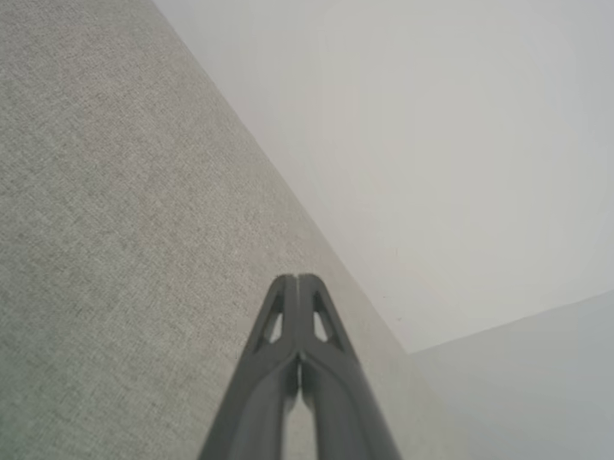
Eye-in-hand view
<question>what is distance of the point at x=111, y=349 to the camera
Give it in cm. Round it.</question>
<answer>Somewhere near 18 cm.</answer>
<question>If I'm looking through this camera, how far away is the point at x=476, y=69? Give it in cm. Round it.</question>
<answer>The camera is 55 cm from the point at x=476, y=69.</answer>
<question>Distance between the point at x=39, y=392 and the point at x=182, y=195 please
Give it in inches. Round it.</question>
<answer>5 in</answer>
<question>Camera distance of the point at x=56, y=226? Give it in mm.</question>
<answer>That's 182 mm.</answer>
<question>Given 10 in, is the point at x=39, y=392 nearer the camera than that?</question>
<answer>Yep</answer>
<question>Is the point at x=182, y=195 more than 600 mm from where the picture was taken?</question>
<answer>Nope</answer>
